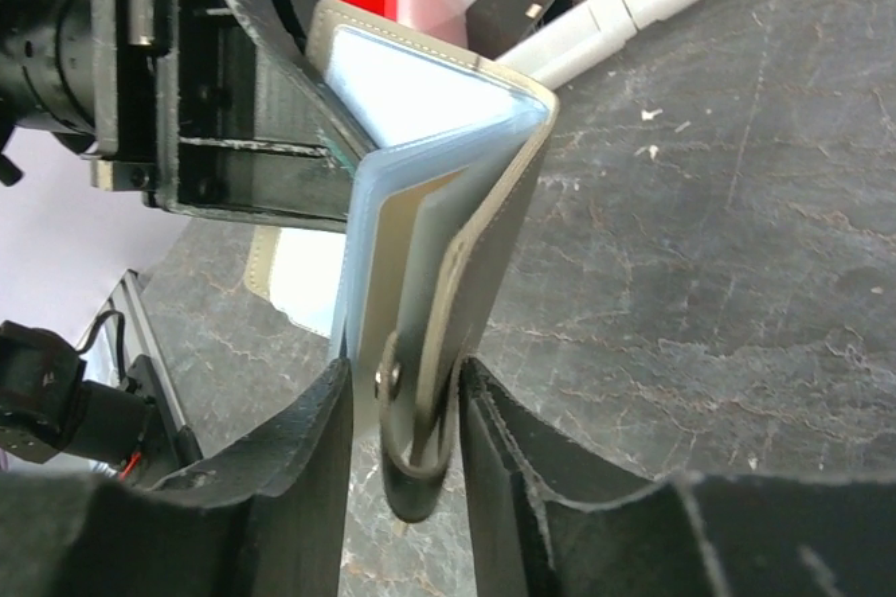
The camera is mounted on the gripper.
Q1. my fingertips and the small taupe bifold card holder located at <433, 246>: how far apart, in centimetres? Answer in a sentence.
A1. The distance separating the small taupe bifold card holder located at <433, 246> from the fingertips is 3.7 centimetres.

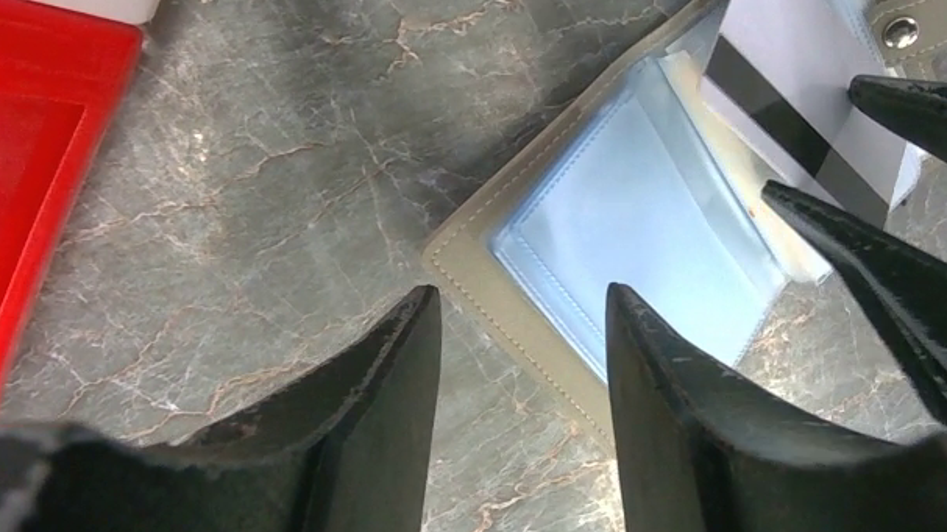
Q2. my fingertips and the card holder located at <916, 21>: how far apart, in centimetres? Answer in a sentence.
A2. The distance separating the card holder located at <916, 21> from the fingertips is 14.7 centimetres.

